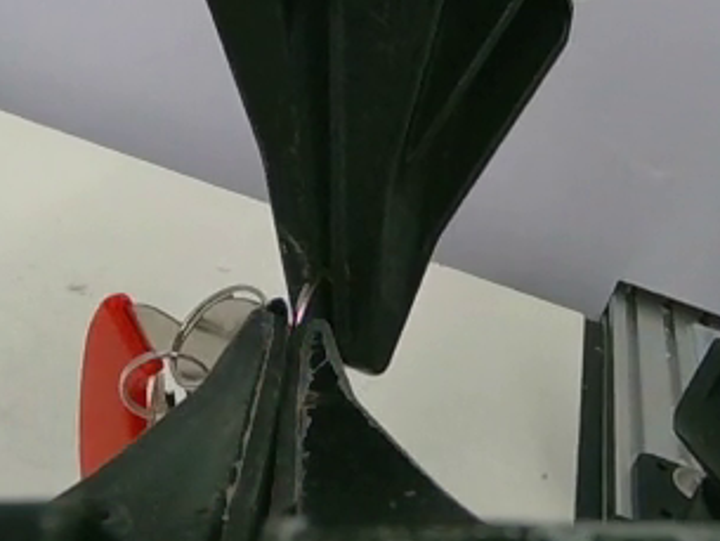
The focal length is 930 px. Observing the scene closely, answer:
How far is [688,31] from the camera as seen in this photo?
25.40 inches

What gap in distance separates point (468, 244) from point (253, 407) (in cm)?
66.6

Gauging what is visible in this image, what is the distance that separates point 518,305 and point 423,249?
530 millimetres

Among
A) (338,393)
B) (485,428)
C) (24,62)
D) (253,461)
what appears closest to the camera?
(253,461)

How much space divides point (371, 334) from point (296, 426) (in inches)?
2.47

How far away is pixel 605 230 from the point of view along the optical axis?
727 millimetres

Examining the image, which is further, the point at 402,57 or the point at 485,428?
the point at 485,428

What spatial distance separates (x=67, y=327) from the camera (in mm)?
532

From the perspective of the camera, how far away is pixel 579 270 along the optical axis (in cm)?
74.8

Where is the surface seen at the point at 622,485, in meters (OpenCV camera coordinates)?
(0.151, 0.124, 0.548)

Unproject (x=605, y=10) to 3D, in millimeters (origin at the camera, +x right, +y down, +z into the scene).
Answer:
(172, -182, 650)

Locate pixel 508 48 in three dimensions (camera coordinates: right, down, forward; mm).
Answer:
(27, -41, 171)

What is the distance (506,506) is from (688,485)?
115 millimetres

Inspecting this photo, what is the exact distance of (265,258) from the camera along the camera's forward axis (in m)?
0.65

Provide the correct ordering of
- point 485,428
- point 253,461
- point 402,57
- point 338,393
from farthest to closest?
1. point 485,428
2. point 402,57
3. point 338,393
4. point 253,461

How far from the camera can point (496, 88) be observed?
17.2 centimetres

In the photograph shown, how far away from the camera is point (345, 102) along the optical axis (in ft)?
0.46

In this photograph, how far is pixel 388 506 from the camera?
0.252 ft

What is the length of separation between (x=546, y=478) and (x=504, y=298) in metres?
0.18

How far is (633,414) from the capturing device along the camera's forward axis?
61.3 cm

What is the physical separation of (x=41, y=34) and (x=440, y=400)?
0.46 meters

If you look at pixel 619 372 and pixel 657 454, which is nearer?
pixel 657 454

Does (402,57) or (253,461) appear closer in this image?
(253,461)
